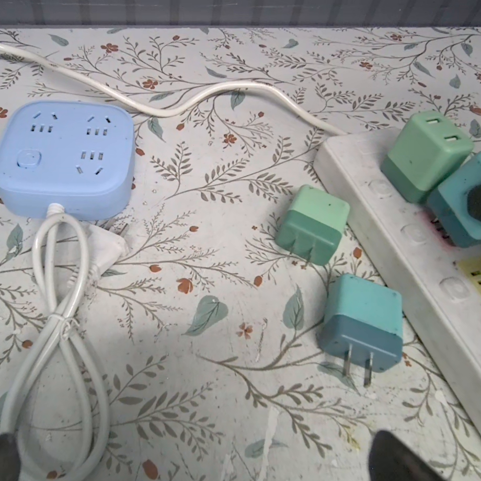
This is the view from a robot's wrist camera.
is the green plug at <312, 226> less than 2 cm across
no
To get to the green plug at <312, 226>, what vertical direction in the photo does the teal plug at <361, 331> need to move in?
up
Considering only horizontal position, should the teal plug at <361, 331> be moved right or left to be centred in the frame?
left
